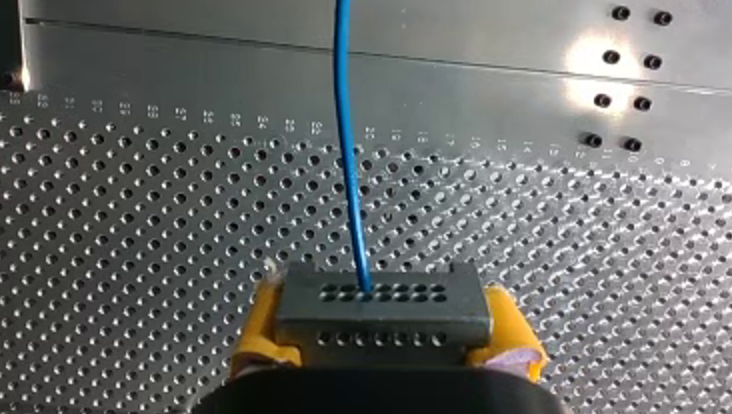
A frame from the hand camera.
**Question:** Depth of point (47, 337) from the viewer?
Options: 6.5 in | 34.8 in | 11.3 in | 19.9 in
**Answer:** 19.9 in

**Question:** Depth of point (511, 27) from the viewer?
Options: 16.7 in | 41.5 in | 26.4 in | 10.6 in
**Answer:** 16.7 in

**Question:** Depth of point (227, 105) from the viewer?
Options: 24.5 in | 17.5 in
**Answer:** 17.5 in

